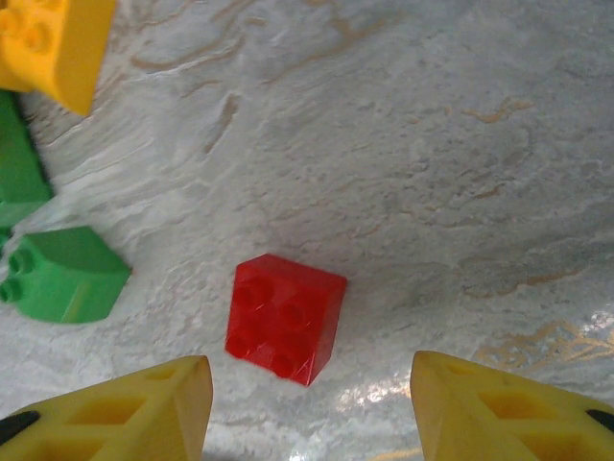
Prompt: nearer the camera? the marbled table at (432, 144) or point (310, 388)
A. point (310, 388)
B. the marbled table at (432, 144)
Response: B

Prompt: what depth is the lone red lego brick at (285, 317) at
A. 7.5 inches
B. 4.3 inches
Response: B

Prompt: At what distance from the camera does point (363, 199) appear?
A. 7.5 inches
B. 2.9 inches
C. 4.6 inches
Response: C

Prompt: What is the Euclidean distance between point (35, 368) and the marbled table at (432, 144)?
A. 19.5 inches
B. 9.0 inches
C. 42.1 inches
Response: B

